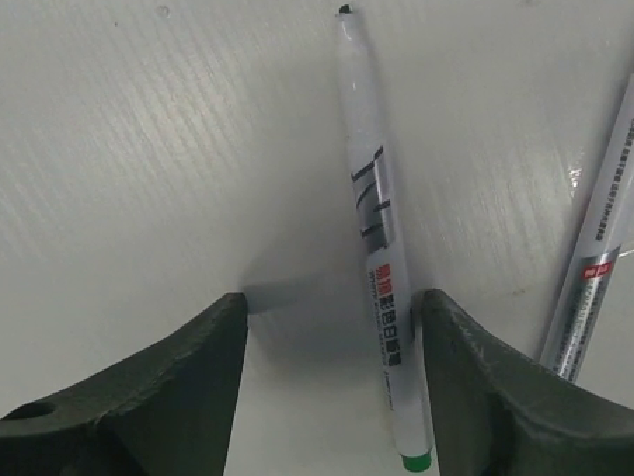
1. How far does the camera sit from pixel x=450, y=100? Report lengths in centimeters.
About 12.8 centimeters
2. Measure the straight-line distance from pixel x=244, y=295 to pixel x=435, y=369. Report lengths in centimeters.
About 5.4 centimeters
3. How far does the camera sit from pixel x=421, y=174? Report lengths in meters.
About 0.135 meters
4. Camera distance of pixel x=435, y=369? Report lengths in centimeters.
About 13.0 centimeters
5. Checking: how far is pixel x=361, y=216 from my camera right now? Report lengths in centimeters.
About 13.9 centimeters
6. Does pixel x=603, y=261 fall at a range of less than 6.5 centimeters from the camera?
No
